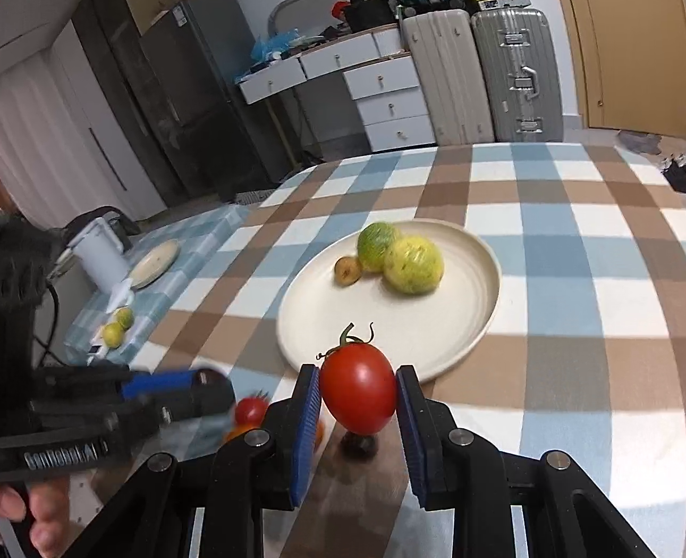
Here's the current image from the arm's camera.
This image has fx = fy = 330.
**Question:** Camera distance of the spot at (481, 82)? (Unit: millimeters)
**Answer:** 1249 millimeters, roughly.

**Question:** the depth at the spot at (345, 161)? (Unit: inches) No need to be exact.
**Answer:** 26 inches, roughly.

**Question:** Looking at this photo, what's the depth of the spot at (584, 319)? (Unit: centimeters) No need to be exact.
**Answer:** About 21 centimeters.

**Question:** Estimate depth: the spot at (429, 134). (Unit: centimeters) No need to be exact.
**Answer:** The camera is 158 centimeters from the spot at (429, 134).

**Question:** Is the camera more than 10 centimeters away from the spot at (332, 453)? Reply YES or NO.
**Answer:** YES

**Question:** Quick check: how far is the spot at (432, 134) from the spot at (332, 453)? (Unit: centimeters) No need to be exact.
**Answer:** 170 centimeters or so.

